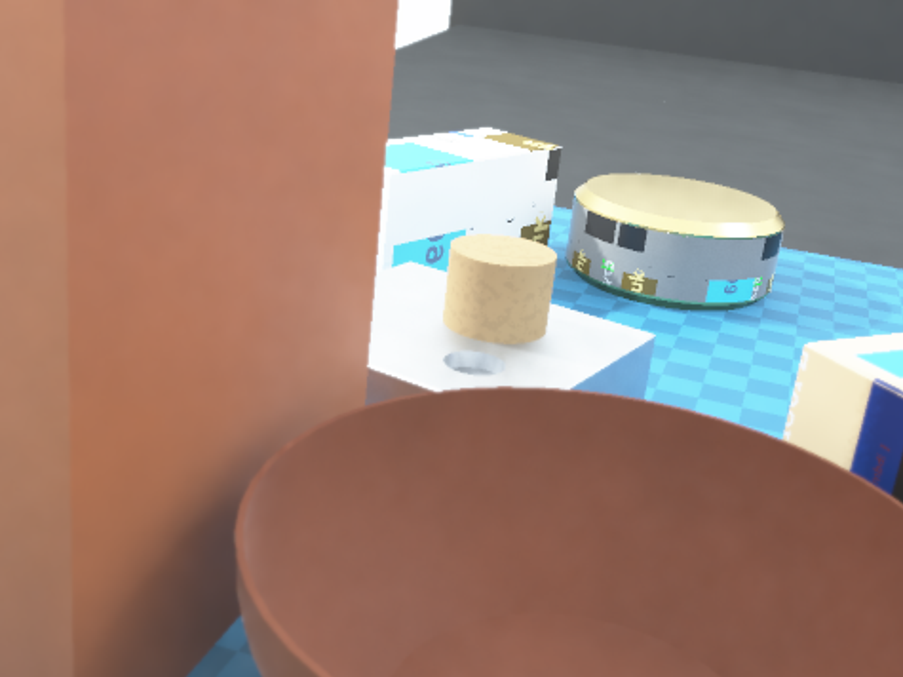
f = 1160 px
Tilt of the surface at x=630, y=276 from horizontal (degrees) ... 90
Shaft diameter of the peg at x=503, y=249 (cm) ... 3
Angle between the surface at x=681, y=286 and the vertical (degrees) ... 0
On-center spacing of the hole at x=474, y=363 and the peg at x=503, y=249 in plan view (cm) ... 3
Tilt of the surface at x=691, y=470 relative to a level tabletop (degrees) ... 72
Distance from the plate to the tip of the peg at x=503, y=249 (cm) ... 2
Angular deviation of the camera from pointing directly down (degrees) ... 69
